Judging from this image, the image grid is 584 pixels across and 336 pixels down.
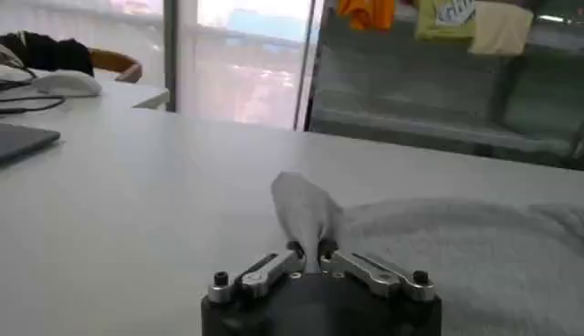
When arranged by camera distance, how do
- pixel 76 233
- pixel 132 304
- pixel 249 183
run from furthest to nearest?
pixel 249 183 > pixel 76 233 > pixel 132 304

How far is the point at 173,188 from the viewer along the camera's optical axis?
0.970 ft

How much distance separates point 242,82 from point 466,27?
1.079m

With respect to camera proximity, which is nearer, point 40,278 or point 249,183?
point 40,278

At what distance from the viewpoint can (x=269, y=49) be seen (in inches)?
62.09

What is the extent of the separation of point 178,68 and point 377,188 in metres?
1.560

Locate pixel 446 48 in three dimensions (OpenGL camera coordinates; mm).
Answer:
(705, 563, -1370)

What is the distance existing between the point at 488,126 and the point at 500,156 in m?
0.222

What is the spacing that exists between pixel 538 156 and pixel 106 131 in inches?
57.07

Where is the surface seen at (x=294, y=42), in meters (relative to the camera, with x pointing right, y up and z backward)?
(0.007, 0.671, -1.559)

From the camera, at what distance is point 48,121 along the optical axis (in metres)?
0.409

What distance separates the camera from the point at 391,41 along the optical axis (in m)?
1.355

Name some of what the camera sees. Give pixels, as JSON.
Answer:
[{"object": "small peak", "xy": [306, 212]}]

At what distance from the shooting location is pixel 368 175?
0.404m

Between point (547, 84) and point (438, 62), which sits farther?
point (438, 62)

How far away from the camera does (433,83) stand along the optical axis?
1.428m

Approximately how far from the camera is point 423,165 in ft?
1.565

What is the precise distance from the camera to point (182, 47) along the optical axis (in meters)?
1.586
